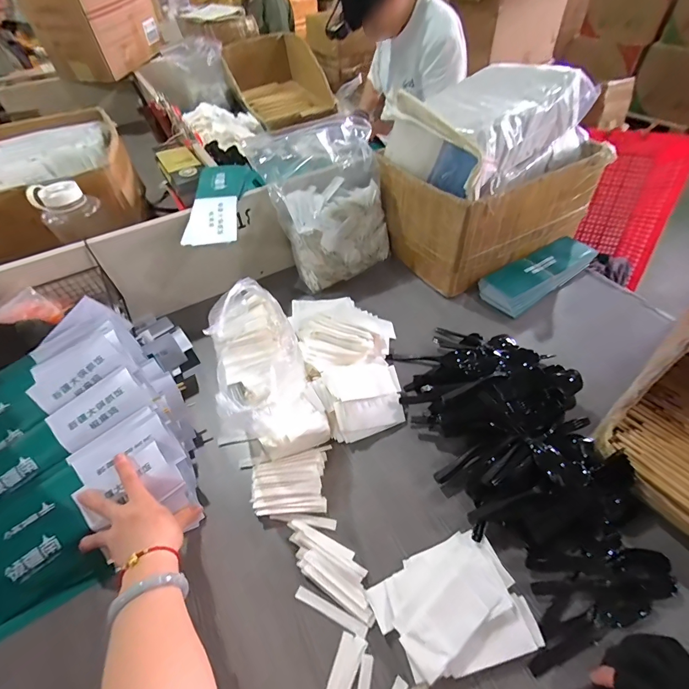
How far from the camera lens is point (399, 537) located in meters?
0.473

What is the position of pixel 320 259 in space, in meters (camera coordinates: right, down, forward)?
(-0.053, -0.182, 0.779)

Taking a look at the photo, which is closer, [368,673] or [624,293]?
[368,673]

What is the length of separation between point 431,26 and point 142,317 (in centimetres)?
115.7

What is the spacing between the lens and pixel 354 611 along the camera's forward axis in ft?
1.382

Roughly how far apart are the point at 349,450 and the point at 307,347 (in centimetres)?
18.1

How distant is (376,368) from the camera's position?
60.9cm

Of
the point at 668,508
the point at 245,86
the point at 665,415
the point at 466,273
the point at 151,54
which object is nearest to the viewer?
the point at 668,508

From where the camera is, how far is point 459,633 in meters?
0.380

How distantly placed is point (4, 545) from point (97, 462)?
0.443 ft

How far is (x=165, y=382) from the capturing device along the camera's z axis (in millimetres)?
559

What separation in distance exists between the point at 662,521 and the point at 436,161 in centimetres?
64.3

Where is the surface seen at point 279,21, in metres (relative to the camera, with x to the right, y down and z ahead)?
(-0.390, -1.947, 2.190)

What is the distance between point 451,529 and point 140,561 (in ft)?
1.189

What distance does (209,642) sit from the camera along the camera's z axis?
41.8cm

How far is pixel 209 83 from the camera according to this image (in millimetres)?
1652

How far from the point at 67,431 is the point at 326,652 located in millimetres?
427

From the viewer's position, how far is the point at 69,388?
49.7 centimetres

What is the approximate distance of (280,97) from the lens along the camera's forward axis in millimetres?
1688

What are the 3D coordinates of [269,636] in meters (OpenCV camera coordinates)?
(-0.086, 0.338, 0.420)

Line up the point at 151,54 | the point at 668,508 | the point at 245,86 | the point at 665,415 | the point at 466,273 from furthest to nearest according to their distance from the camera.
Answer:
1. the point at 245,86
2. the point at 151,54
3. the point at 466,273
4. the point at 665,415
5. the point at 668,508

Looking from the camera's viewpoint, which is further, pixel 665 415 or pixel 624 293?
pixel 624 293

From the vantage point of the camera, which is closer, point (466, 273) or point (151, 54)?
point (466, 273)
